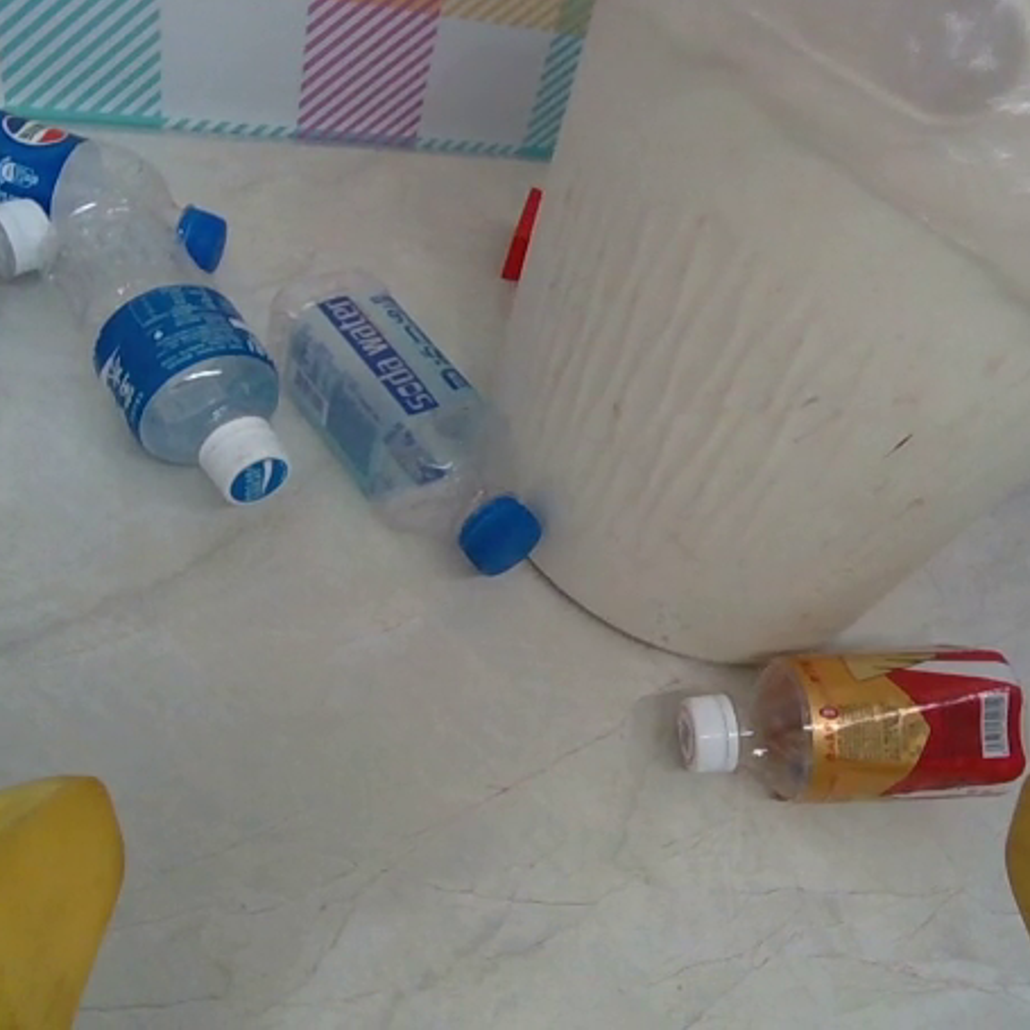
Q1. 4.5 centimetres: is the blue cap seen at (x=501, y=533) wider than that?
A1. No

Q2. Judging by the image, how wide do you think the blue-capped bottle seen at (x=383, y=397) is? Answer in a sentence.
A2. A gripper closing on the blue-capped bottle seen at (x=383, y=397) needs an opening of about 6.5 centimetres.

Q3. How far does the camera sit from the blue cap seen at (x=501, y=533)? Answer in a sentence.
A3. Along the camera's viewing axis, the blue cap seen at (x=501, y=533) is 36.4 centimetres out.

